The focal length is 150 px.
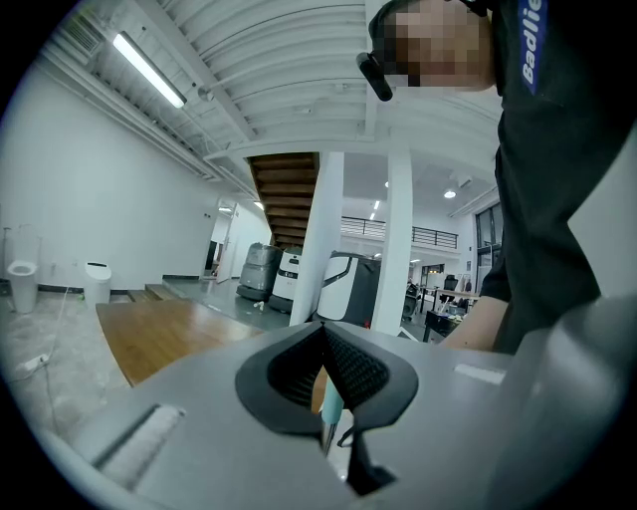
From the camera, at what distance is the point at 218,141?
76.46 inches

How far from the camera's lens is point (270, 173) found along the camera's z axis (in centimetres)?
244.3

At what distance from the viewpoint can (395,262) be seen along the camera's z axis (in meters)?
1.216

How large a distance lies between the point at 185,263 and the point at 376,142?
397.6 centimetres

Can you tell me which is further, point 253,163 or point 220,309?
point 253,163

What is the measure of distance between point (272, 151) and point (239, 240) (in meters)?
2.908

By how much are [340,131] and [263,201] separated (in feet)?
6.432

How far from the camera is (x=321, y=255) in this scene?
2191mm

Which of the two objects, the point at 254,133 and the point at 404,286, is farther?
the point at 254,133

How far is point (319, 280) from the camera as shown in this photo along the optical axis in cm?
226.8

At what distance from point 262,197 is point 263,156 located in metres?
0.827

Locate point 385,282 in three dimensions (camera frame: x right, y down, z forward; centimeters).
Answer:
(54.9, 30.0, 120.3)

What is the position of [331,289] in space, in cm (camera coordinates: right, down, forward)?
(12.5, 49.4, 171.7)

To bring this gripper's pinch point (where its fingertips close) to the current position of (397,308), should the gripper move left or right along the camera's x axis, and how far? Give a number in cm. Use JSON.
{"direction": "right", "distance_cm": 64.4}

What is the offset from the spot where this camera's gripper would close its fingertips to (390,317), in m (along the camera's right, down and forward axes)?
(0.584, 0.545, 1.036)

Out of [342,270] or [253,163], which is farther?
[253,163]

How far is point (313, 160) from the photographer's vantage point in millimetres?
2072

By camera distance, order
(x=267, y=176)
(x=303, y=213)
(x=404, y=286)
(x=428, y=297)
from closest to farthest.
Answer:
(x=404, y=286), (x=267, y=176), (x=303, y=213), (x=428, y=297)

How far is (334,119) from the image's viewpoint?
1.496m

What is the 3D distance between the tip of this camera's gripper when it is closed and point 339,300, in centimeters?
164.5

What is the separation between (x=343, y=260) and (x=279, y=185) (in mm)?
1887

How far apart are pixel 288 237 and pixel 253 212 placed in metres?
1.742

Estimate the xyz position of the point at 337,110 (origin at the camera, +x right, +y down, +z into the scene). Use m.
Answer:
(0.192, -1.584, 1.365)

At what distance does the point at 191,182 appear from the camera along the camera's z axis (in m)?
2.341

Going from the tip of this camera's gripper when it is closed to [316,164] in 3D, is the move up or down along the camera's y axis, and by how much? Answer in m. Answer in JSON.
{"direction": "up", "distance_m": 1.315}

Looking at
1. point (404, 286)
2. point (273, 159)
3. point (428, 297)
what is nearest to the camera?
point (404, 286)

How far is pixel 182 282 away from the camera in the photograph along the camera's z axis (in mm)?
2320
